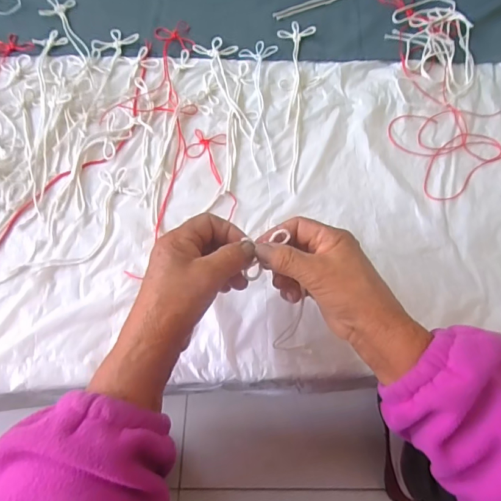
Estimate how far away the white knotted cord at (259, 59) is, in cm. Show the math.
Opposite edges: (260, 40), (258, 174)
Physical size ≈ 16.9 cm
Apparent size = √((260 - 258)² + (174 - 40)²) = 134 px
Focal length ≈ 400 px
Depth = focal length · physical size / apparent size = 400 · 16.9 / 134 = 50.4 cm
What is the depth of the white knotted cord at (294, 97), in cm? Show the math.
Opposite edges: (308, 27), (289, 191)
Physical size ≈ 21.3 cm
Apparent size = √((308 - 289)² + (191 - 27)²) = 165 px
Depth = focal length · physical size / apparent size = 400 · 21.3 / 165 = 51.6 cm
